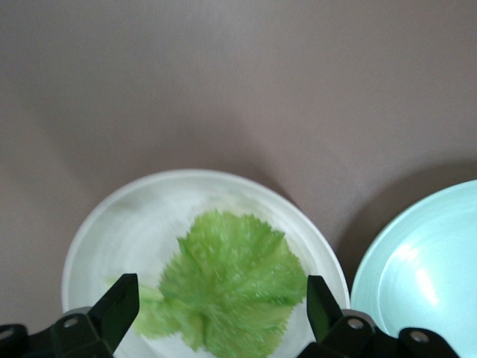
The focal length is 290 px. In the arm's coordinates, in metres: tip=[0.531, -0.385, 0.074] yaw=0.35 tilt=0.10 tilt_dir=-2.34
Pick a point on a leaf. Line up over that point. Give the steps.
Leaf: pixel (231, 277)
Spot straight below the gripper: (233, 255)
Gap right in the image ≈ -0.003 m
Gap up in the image ≈ -0.016 m
Image right, in the arm's axes = (cos(yaw), sin(yaw)) = (cos(0.35), sin(0.35)) = (0.939, 0.343)
Image up, in the arm's axes = (-sin(yaw), cos(yaw)) = (-0.343, 0.939)
Move = gap right × image right + gap up × image up = -0.003 × (0.939, 0.343) + (-0.016) × (-0.343, 0.939) = (0.003, -0.016) m
Goal = tip + move = (0.531, -0.385) + (0.003, -0.016) = (0.534, -0.401) m
Distance to move = √(0.003² + (-0.016)²) = 0.016 m
Lined up before the move (within 0.02 m)? 0.016 < 0.02, so yes
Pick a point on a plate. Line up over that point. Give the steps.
Plate: pixel (141, 216)
Spot straight below the gripper: (233, 255)
Gap right in the image ≈ -0.073 m
Gap up in the image ≈ 0.028 m
Image right, in the arm's axes = (cos(yaw), sin(yaw)) = (cos(0.35), sin(0.35)) = (0.939, 0.343)
Image up, in the arm's axes = (-sin(yaw), cos(yaw)) = (-0.343, 0.939)
Move = gap right × image right + gap up × image up = -0.073 × (0.939, 0.343) + 0.028 × (-0.343, 0.939) = (-0.078, 0.001) m
Goal = tip + move = (0.531, -0.385) + (-0.078, 0.001) = (0.453, -0.384) m
Distance to move = √((-0.078)² + 0.001²) = 0.078 m
Lined up before the move (within 0.02 m)? 0.078 ≥ 0.02, so no
